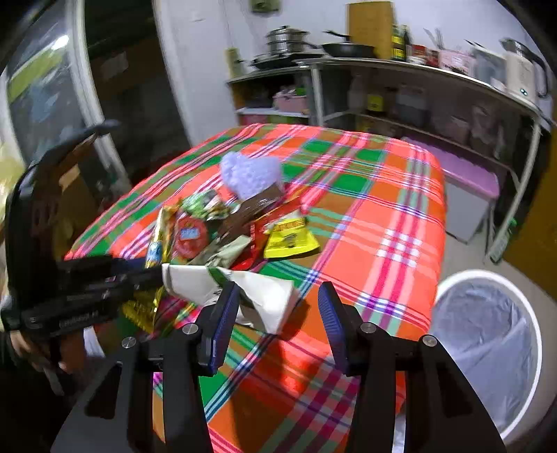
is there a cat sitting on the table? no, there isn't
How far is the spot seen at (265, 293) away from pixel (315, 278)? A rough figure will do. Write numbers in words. Seven centimetres.
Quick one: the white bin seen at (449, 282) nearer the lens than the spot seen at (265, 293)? No.
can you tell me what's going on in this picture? a dark gripper reaches over a table with a bright plaid cloth and a pile of mixed wrappers and packaging, with another dark robot arm on the left and kitchen items on shelves behind.
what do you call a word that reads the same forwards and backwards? it's called a palindrome.
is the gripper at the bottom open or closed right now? it's open
